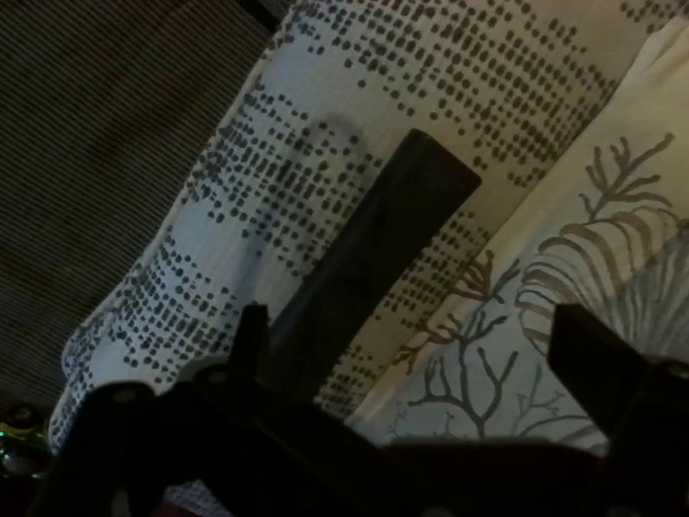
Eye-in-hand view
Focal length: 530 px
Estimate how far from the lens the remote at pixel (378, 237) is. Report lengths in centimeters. About 32.4 cm
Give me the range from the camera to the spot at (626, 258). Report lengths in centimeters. About 32.2 cm
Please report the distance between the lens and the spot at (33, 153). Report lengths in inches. About 17.1 in
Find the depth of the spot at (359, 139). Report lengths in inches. About 12.5 in
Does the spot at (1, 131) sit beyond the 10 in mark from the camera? Yes
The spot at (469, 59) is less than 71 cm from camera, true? Yes
